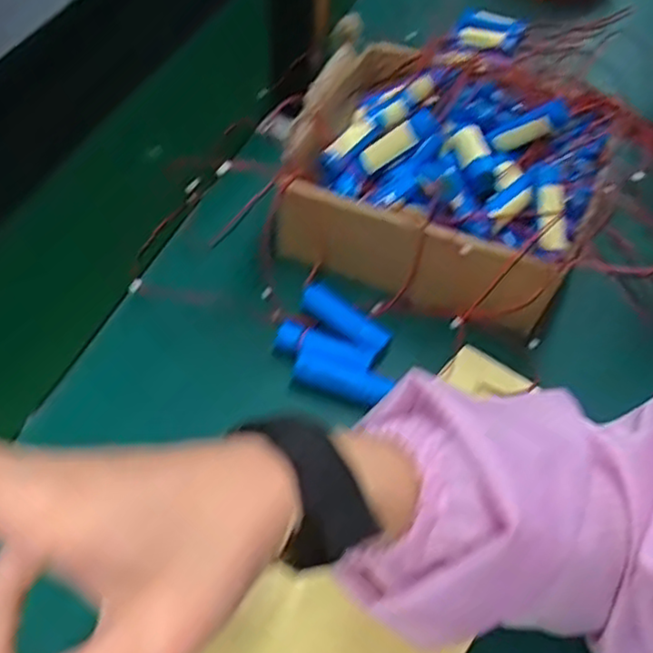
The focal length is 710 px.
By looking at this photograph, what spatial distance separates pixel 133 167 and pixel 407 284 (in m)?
0.292

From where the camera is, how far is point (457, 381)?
0.462 metres

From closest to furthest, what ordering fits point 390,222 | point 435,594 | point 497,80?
1. point 435,594
2. point 390,222
3. point 497,80

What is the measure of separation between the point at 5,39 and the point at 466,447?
2.164m

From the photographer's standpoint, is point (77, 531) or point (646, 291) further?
point (646, 291)

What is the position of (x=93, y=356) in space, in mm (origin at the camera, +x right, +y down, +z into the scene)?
(-157, 20, 477)

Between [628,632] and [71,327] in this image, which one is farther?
[71,327]

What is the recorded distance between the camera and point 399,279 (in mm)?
493

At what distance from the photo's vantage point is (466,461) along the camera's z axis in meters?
0.265

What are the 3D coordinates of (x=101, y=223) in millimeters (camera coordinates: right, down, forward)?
(-209, -95, 662)

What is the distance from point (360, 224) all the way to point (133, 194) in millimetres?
264

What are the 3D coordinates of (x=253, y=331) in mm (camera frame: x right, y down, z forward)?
(-49, 3, 481)

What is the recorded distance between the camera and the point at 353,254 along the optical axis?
496mm

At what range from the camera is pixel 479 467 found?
0.863ft

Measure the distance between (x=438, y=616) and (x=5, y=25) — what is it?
2.163 m

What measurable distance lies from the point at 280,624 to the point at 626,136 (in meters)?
0.440

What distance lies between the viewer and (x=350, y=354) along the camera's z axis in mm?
463

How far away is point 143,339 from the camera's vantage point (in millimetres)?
482

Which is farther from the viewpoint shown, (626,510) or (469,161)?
(469,161)

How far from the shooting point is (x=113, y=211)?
25.75 inches

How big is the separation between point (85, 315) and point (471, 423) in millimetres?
506

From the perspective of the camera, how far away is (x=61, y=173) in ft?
2.186

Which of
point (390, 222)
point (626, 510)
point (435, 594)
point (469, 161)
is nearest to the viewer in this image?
point (435, 594)
